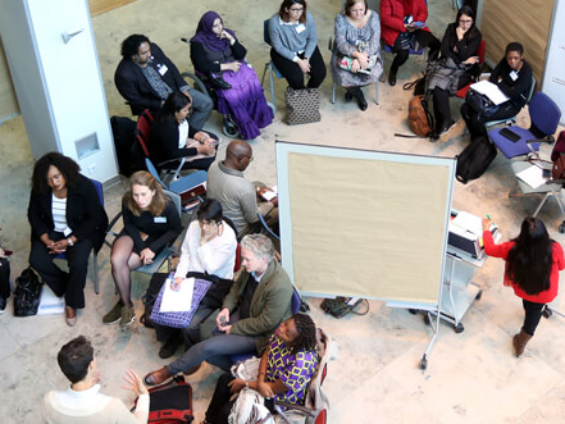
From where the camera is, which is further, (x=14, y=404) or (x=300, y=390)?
(x=14, y=404)

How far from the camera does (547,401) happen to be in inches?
239

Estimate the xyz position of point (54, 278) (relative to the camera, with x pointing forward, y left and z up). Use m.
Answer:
(6.94, 1.77, -0.52)

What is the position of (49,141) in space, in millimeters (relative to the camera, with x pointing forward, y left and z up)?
(7698, 2006, 610)

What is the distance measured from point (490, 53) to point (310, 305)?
3871 mm

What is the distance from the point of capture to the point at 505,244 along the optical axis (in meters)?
6.14

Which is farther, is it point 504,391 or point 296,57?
point 296,57

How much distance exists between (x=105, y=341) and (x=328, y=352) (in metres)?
2.10

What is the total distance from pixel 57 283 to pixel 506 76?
4.51 metres

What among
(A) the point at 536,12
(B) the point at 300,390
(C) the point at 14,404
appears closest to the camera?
(B) the point at 300,390

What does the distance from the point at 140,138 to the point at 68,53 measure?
89 centimetres

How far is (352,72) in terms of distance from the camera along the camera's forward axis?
8.81 meters

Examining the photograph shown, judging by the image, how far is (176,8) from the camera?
34.6 ft

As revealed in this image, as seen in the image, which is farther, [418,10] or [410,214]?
[418,10]

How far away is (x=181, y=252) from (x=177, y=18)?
4682 mm

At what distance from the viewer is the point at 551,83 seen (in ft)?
26.1

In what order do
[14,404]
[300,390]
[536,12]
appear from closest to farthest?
1. [300,390]
2. [14,404]
3. [536,12]

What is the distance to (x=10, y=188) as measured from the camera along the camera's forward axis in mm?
8161

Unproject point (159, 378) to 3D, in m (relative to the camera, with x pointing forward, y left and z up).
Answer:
(6.22, 0.87, -1.19)

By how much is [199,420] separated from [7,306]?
1.97 metres

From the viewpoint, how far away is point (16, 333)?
687 cm

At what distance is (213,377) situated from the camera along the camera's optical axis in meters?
6.42

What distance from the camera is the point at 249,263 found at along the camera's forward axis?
5790 mm
